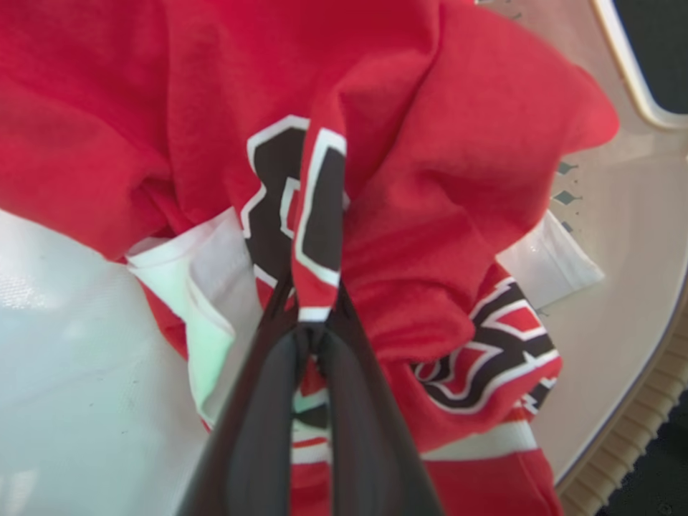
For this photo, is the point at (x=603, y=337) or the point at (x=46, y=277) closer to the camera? point at (x=46, y=277)
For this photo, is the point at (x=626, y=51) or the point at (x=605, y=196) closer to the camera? point at (x=626, y=51)
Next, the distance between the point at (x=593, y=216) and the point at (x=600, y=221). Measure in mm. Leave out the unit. 3
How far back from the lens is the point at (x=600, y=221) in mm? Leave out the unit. 154
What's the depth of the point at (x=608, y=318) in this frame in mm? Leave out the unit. 145
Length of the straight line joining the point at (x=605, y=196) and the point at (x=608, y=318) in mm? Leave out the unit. 48
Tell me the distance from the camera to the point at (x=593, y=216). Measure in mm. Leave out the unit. 156
